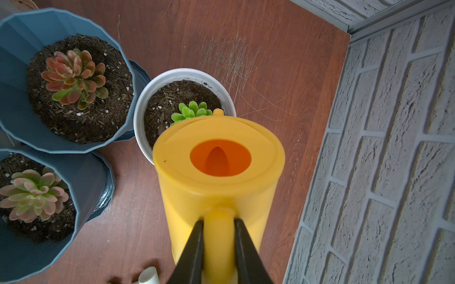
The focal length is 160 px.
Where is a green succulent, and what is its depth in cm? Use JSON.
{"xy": [195, 110], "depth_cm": 22.1}
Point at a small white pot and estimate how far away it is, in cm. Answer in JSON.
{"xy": [179, 74], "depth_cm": 20.5}
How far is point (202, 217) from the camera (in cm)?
7.7
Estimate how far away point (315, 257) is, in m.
0.413
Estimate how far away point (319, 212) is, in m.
0.428
